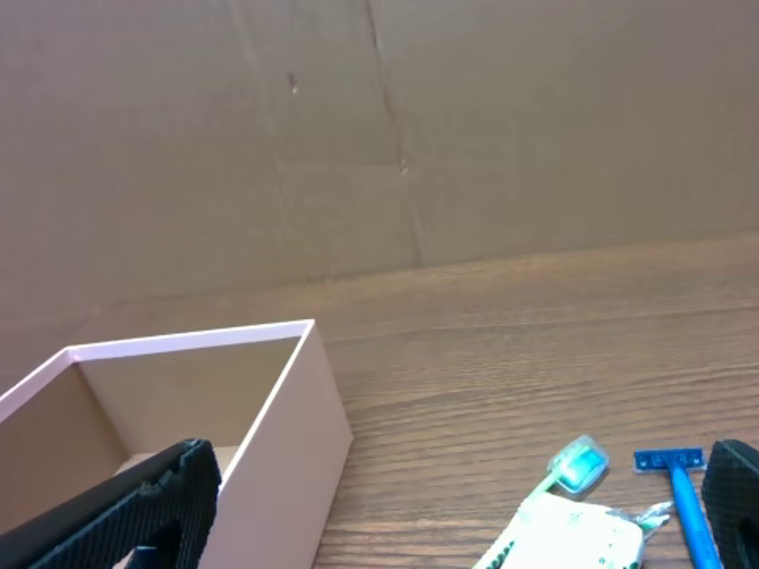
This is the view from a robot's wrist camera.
Prompt: If grasping right here misses the small white packet at x=577, y=541, was the gripper too far to the left or right in the camera view? Format: JSON
Response: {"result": "left"}

Prompt: Would tapping the blue razor at x=683, y=493 from the left move it closer to the middle of the image? Format: JSON
Response: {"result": "no"}

